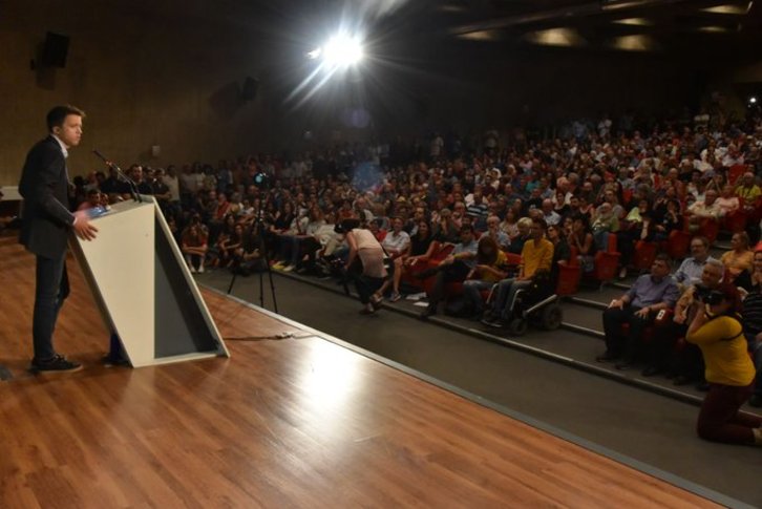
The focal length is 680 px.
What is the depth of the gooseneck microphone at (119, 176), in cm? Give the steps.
Edges: (97, 149), (141, 201)
Real span across the view: about 30.4 cm
Span in pixels = sqrt((141 - 97)^2 + (201 - 149)^2) = 68 px
Distance = focal length * real span / span in pixels = 680 * 30.4 / 68 = 304.0 cm
